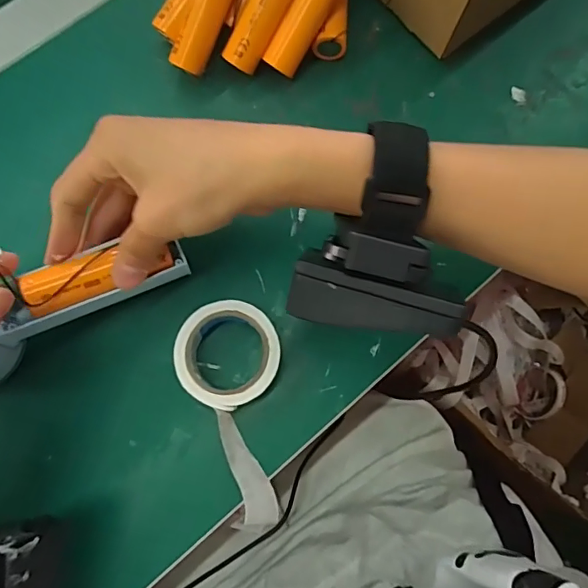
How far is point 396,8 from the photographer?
309 millimetres

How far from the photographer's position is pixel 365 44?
31.3cm

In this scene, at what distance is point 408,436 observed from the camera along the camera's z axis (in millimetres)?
463

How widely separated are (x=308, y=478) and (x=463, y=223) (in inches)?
12.34

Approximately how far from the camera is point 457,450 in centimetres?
47.3

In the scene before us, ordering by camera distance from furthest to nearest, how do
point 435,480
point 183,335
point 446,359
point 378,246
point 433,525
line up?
1. point 446,359
2. point 435,480
3. point 433,525
4. point 183,335
5. point 378,246

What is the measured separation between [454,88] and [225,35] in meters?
0.149

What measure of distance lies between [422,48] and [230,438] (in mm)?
268

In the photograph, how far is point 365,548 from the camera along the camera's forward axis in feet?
1.170

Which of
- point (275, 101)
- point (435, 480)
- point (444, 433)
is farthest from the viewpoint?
point (444, 433)

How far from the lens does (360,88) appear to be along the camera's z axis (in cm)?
30.9

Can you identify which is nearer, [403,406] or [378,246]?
[378,246]

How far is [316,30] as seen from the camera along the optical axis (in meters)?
0.291

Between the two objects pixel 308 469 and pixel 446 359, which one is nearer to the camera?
pixel 308 469

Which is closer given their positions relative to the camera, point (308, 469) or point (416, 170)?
point (416, 170)

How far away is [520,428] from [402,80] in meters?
0.646

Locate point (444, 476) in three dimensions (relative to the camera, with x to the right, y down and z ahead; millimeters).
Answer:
(130, 156, 424)

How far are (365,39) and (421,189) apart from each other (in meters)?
0.178

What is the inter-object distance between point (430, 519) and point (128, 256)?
30.4cm

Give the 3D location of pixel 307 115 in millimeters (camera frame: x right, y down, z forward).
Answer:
(8, -112, 302)

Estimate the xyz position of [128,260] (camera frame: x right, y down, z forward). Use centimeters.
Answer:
(-8.0, -1.6, 23.7)

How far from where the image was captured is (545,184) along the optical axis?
18.8cm

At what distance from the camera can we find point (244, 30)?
0.936 feet
